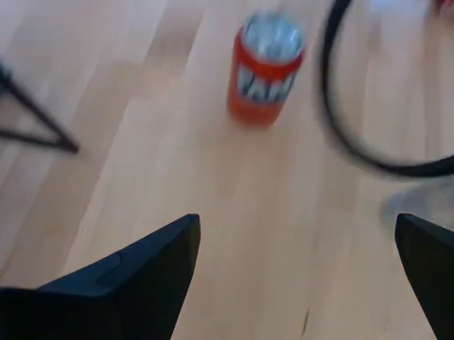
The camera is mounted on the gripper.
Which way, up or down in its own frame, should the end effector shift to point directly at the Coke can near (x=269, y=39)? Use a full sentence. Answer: In the gripper's frame, the vertical direction toward the Coke can near (x=269, y=39) is up.
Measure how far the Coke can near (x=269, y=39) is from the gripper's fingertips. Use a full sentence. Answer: From the end effector fingertips to the Coke can near (x=269, y=39) it is 203 millimetres.
